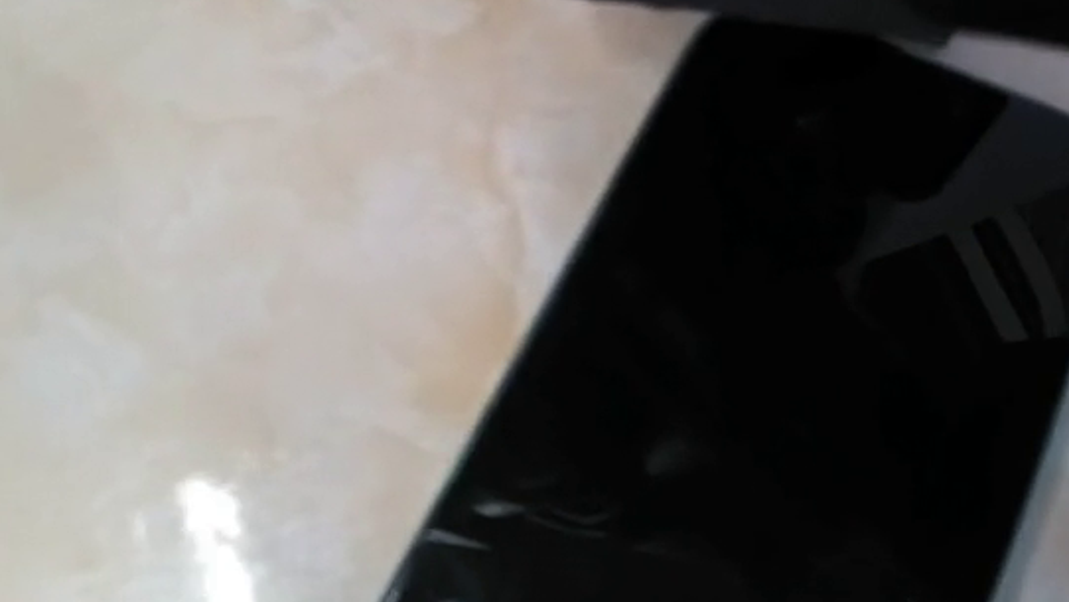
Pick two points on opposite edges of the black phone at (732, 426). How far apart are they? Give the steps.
True size ≈ 7.4 cm
Endpoints: (533, 330), (1016, 565)
Size in pixels = √((1016 - 533)² + (565 - 330)²) = 537 px
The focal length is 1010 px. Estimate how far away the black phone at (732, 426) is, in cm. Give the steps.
Distance from the camera = focal length × true size / size in pixels = 1010 × 7.4 / 537 = 13.9 cm
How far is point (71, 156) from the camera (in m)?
0.155
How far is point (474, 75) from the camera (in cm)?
16.0
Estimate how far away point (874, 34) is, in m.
0.149
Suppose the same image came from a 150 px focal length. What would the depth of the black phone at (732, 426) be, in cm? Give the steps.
Distance from the camera = focal length × true size / size in pixels = 150 × 7.4 / 537 = 2.1 cm
